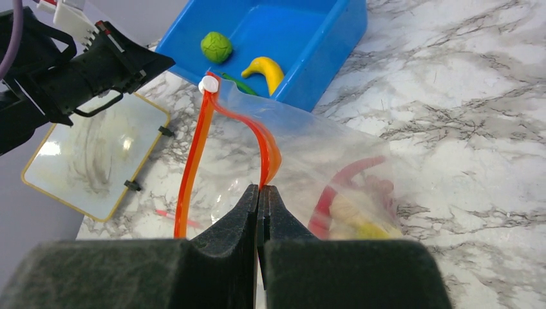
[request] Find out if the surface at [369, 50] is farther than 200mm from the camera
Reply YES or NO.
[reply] YES.
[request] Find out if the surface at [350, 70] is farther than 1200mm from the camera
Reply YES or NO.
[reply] NO.
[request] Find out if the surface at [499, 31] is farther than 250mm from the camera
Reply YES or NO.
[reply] YES.
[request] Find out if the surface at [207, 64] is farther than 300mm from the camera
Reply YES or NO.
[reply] YES.
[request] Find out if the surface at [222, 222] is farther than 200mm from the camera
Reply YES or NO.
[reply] NO.
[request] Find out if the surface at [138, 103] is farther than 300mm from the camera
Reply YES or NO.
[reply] YES.
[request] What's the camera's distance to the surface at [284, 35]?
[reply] 607mm.
